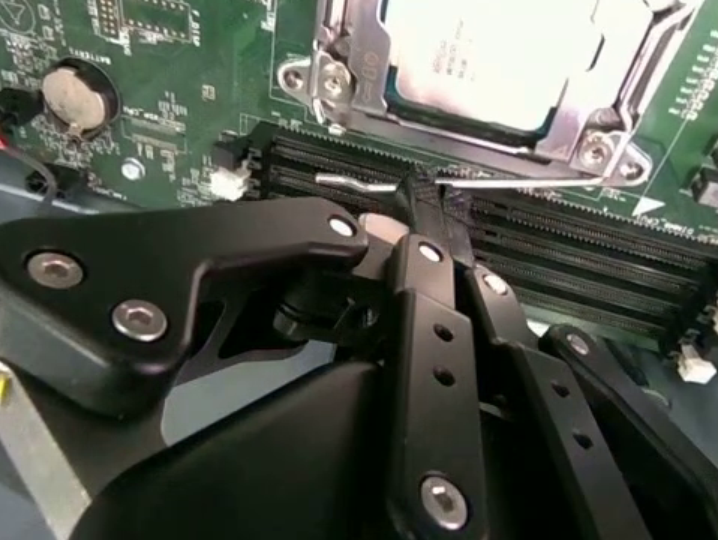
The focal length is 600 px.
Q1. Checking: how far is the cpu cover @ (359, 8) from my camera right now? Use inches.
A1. roughly 5.5 inches

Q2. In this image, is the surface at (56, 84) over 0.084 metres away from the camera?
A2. yes

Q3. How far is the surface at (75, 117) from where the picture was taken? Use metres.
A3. roughly 0.182 metres

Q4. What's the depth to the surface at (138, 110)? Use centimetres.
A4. roughly 18.2 centimetres

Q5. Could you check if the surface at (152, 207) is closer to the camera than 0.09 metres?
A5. no

